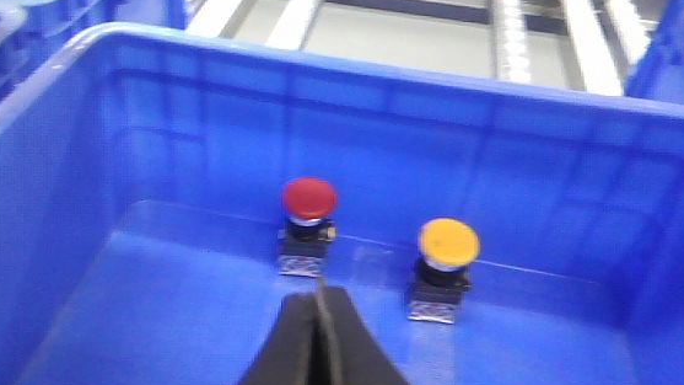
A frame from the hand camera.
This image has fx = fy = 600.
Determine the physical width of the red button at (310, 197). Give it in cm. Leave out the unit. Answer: 3.7
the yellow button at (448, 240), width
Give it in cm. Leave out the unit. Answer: 3.8
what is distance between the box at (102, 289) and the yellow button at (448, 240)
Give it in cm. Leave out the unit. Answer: 25.4
